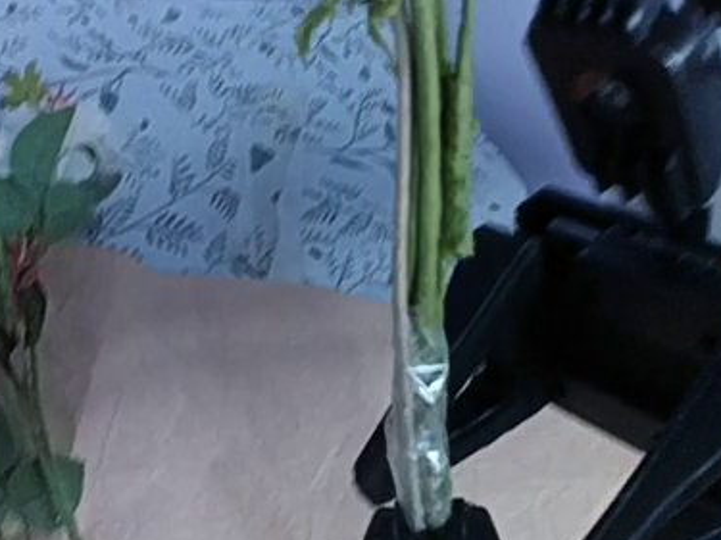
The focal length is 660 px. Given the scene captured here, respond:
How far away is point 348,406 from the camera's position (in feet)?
1.029

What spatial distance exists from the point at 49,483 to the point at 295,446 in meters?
0.117

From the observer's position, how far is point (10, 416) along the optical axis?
0.877 feet

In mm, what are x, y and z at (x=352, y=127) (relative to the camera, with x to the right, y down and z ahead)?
(-7, -121, 550)

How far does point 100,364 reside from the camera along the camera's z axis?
1.041 ft

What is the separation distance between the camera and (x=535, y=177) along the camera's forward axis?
2.224ft

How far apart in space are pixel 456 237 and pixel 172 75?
446 mm

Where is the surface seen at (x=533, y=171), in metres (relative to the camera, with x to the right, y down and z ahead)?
(0.185, -0.104, 0.678)

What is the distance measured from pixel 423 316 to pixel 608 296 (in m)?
0.098

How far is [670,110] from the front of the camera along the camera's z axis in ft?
0.364

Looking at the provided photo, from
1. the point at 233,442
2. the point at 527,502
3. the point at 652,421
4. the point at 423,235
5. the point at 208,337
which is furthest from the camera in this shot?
the point at 208,337

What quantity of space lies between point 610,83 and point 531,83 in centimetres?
57.3

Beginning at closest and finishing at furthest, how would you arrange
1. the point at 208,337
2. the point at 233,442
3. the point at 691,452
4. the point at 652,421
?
the point at 691,452 < the point at 652,421 < the point at 233,442 < the point at 208,337

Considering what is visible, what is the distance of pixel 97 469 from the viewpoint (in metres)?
0.286

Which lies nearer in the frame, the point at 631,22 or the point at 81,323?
the point at 631,22

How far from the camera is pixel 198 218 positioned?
16.25 inches

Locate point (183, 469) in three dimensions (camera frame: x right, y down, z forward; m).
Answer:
(-0.087, 0.099, 0.306)

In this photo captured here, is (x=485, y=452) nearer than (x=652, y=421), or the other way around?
(x=652, y=421)

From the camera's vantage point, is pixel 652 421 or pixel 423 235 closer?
pixel 423 235

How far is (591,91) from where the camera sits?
12.2 centimetres

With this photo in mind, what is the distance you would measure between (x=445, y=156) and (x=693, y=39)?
5.7 cm

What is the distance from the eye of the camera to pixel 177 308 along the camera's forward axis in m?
0.354

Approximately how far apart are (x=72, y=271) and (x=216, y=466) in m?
0.131
